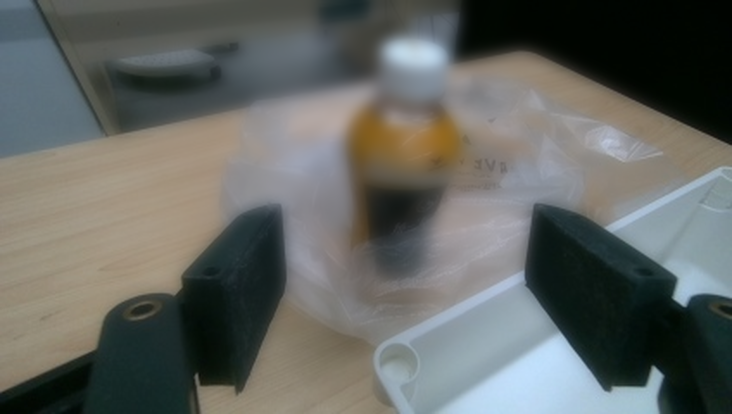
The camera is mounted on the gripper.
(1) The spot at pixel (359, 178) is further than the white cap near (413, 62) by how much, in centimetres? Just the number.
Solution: 3.3
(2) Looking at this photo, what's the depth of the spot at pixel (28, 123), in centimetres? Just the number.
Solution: 112.6
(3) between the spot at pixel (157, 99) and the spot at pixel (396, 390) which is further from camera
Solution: spot at pixel (157, 99)
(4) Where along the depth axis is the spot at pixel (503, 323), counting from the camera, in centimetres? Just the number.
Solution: 20.0
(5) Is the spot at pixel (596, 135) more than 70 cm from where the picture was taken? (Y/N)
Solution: N.
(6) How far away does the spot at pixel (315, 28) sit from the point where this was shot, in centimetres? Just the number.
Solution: 140.8
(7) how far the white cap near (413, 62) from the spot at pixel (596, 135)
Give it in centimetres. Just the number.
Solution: 22.2
